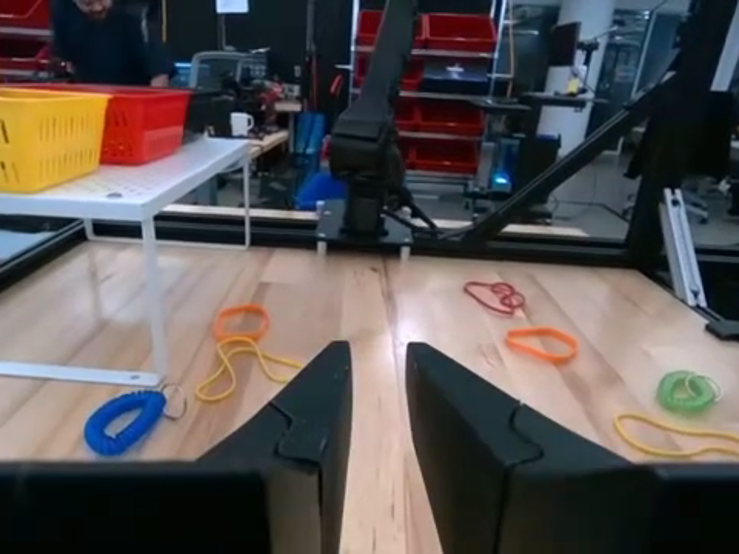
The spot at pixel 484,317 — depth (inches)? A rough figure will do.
The camera is 20 in from the spot at pixel 484,317.
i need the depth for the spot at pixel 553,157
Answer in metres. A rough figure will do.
3.65 m, roughly.
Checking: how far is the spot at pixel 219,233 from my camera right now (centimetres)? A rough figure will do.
I'd say 64 cm.
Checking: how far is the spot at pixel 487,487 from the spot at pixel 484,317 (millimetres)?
Roughly 447 mm in a straight line.
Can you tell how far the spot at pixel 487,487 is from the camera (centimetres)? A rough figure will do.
The camera is 6 cm from the spot at pixel 487,487.
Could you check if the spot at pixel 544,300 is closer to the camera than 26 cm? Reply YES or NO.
NO.
